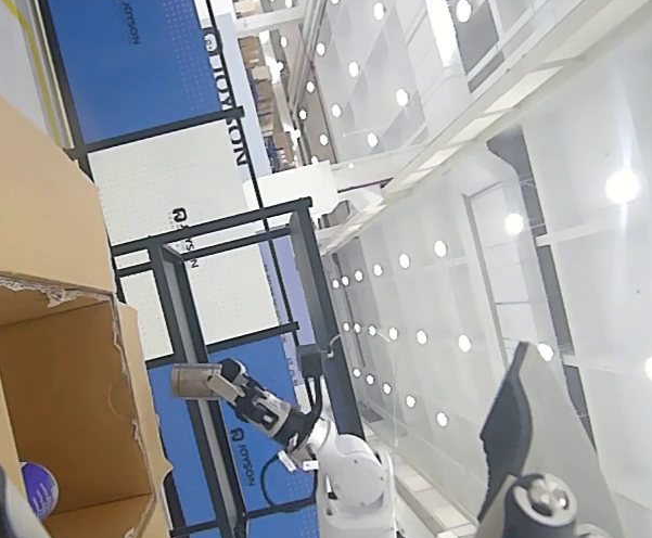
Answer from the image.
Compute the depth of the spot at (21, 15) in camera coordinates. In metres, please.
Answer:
Roughly 3.061 m
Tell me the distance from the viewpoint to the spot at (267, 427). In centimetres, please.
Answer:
Roughly 69.1 cm
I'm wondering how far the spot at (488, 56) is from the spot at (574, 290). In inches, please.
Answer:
Roughly 102.4 in
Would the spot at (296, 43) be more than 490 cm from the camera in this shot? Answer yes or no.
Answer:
Yes
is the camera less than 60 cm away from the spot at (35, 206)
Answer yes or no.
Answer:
Yes
